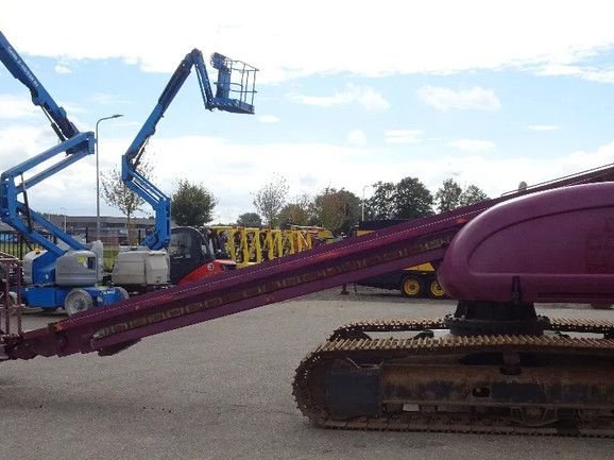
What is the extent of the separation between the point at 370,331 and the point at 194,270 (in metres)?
13.2

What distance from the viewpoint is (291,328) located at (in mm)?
14835

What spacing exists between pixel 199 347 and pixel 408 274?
13.1 m

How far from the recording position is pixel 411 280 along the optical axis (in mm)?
24374

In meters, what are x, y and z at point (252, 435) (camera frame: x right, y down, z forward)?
(-0.50, 1.86, 6.71)

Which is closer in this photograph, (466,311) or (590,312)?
(466,311)

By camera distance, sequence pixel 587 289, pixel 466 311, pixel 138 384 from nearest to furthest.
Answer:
pixel 587 289 < pixel 466 311 < pixel 138 384

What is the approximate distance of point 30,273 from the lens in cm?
1753

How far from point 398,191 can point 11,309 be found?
205 ft

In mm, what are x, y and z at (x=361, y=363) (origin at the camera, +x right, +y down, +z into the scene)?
(513, 1257, 6963)

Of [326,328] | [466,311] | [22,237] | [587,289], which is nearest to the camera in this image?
[587,289]

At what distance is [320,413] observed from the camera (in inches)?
271

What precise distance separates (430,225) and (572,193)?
1.30 meters

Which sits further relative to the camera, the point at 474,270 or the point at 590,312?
the point at 590,312

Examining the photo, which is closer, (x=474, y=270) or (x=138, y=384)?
(x=474, y=270)

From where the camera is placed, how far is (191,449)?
6.27 m

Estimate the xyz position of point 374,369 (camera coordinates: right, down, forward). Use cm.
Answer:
(62, 128, 684)

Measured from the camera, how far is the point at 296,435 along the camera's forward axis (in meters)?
6.68

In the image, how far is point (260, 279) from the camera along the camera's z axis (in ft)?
24.7

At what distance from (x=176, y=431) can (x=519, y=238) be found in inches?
141

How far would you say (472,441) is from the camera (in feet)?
21.0

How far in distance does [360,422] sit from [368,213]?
213ft

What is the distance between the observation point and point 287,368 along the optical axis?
10.1 metres
